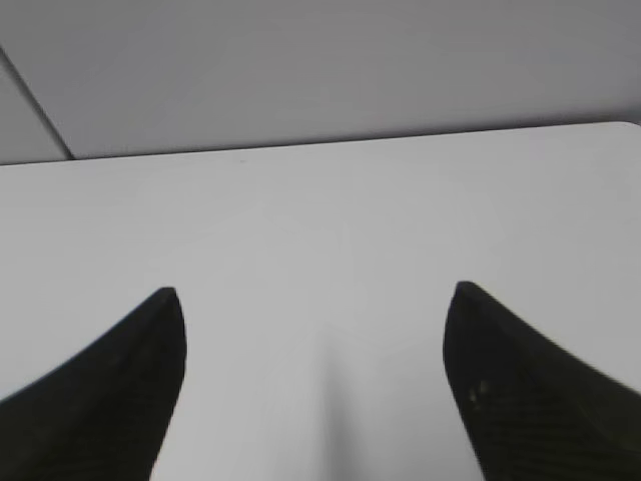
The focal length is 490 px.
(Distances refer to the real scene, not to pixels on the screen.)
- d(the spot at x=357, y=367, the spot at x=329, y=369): 1.5 centimetres
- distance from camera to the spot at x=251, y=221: 29.1 centimetres
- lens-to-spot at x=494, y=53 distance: 27.0 centimetres
